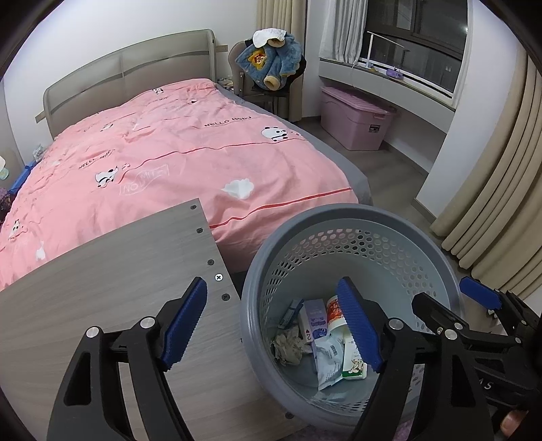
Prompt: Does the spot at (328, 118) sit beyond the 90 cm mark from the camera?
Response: Yes

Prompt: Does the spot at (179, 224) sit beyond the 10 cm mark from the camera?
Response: Yes

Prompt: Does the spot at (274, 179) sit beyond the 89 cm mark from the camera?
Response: No

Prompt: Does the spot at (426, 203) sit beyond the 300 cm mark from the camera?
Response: No

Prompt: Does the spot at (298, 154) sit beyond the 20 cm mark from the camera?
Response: Yes

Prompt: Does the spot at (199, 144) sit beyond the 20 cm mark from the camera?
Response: Yes

